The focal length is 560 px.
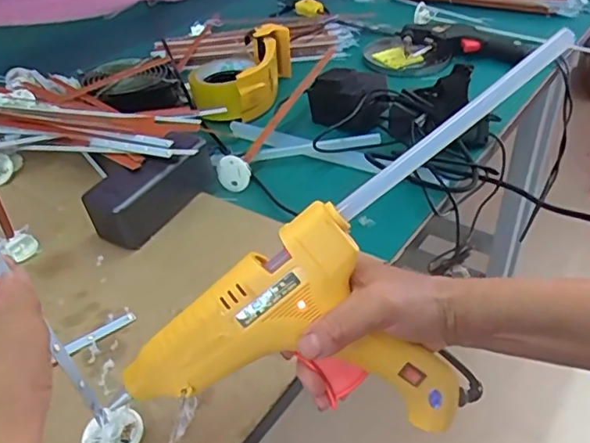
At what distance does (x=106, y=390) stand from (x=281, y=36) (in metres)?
0.578

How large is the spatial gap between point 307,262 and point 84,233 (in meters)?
0.316

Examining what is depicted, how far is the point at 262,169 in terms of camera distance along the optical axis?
63.8 cm

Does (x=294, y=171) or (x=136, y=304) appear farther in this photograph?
(x=294, y=171)

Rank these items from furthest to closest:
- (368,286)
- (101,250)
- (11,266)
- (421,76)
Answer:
(421,76)
(101,250)
(368,286)
(11,266)

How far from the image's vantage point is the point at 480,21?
97.0 centimetres

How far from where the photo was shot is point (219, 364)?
1.095 ft

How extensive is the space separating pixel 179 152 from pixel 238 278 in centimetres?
25.1

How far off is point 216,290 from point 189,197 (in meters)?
0.268

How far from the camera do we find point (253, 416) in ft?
1.235

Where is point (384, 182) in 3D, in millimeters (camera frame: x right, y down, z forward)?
(52, -23, 327)

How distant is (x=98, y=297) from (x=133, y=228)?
0.089 metres

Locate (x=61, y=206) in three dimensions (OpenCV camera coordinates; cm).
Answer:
(-24.8, -1.6, 59.4)

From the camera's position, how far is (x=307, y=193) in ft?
2.015

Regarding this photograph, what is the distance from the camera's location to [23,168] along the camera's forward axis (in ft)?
2.116

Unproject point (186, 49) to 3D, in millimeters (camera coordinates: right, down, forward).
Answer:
(-176, -278, 913)

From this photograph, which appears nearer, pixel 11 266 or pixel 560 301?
pixel 11 266

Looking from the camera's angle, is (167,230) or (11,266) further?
(167,230)

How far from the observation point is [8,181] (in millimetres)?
627

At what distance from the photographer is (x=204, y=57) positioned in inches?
34.98

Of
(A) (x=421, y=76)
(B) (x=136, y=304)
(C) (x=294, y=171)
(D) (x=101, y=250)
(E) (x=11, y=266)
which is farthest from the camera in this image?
(A) (x=421, y=76)

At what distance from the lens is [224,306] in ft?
1.072

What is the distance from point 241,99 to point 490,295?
45.9 cm
